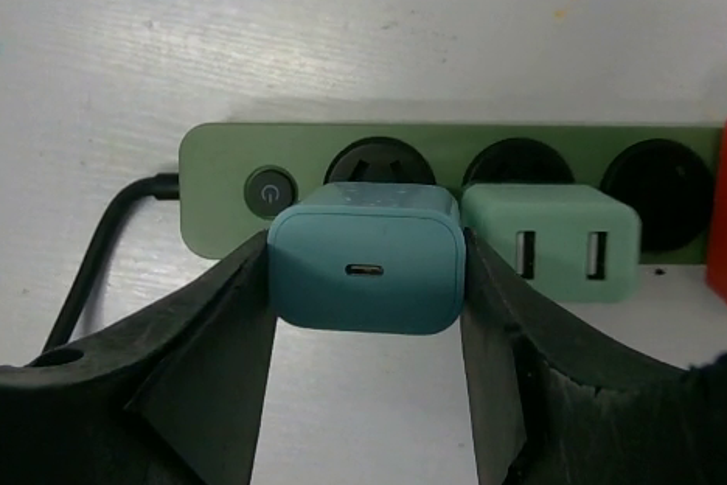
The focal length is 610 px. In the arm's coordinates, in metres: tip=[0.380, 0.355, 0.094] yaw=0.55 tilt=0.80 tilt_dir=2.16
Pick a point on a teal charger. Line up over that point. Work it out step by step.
Teal charger: pixel (365, 257)
Spot straight below the gripper: (368, 248)
Error right in the image: about 0.001 m
Error up in the image: about 0.000 m
Image right, in the arm's axes = (cos(yaw), sin(yaw)) = (cos(0.55), sin(0.55)) = (0.853, 0.523)
Image up, in the arm's axes = (-sin(yaw), cos(yaw)) = (-0.523, 0.853)
Move = error right * image right + error up * image up = 0.001 * (0.853, 0.523) + 0.000 * (-0.523, 0.853) = (0.001, 0.001) m
Target = tip + move = (0.380, 0.355) + (0.001, 0.001) = (0.381, 0.356) m
Distance to move = sqrt(0.001^2 + 0.001^2) = 0.001 m
Lined up to begin with (within 0.02 m)? 0.001 < 0.02, so yes
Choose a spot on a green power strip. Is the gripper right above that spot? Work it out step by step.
Green power strip: pixel (224, 156)
Spot straight below the gripper: (368, 248)
Error right in the image: about -0.050 m
Error up in the image: about 0.020 m
Image right, in the arm's axes = (cos(yaw), sin(yaw)) = (cos(0.55), sin(0.55)) = (0.853, 0.523)
Image up, in the arm's axes = (-sin(yaw), cos(yaw)) = (-0.523, 0.853)
Move = error right * image right + error up * image up = -0.050 * (0.853, 0.523) + 0.020 * (-0.523, 0.853) = (-0.053, -0.009) m
Target = tip + move = (0.380, 0.355) + (-0.053, -0.009) = (0.327, 0.346) m
Distance to move = sqrt((-0.053)^2 + (-0.009)^2) = 0.054 m
Lined up (within 0.02 m)? 0.054 >= 0.02, so no
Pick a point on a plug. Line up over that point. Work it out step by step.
Plug: pixel (569, 238)
Spot straight below the gripper: (368, 248)
Error right in the image: about 0.049 m
Error up in the image: about 0.003 m
Image right, in the arm's axes = (cos(yaw), sin(yaw)) = (cos(0.55), sin(0.55)) = (0.853, 0.523)
Image up, in the arm's axes = (-sin(yaw), cos(yaw)) = (-0.523, 0.853)
Move = error right * image right + error up * image up = 0.049 * (0.853, 0.523) + 0.003 * (-0.523, 0.853) = (0.040, 0.028) m
Target = tip + move = (0.380, 0.355) + (0.040, 0.028) = (0.420, 0.383) m
Distance to move = sqrt(0.040^2 + 0.028^2) = 0.049 m
Lined up to begin with (within 0.02 m)? 0.049 >= 0.02, so no
